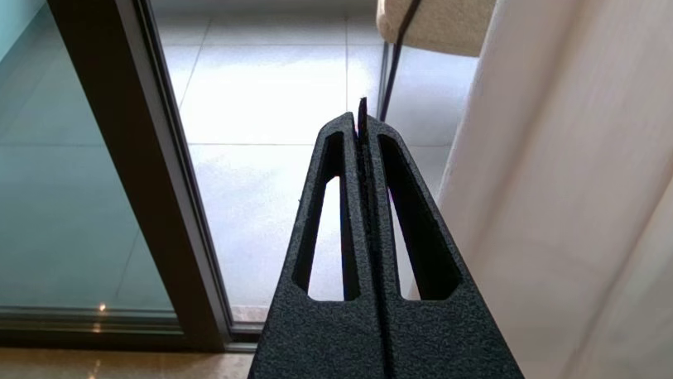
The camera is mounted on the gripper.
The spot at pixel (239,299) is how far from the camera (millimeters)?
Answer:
1395 millimeters
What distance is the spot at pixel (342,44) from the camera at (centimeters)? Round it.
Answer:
214 centimeters
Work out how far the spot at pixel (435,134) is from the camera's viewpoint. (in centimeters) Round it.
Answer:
182 centimeters
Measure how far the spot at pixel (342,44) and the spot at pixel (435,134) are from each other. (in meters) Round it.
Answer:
0.60 meters
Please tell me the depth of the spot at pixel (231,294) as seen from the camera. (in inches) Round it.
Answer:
55 inches
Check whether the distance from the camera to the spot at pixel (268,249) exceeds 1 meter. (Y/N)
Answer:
Y
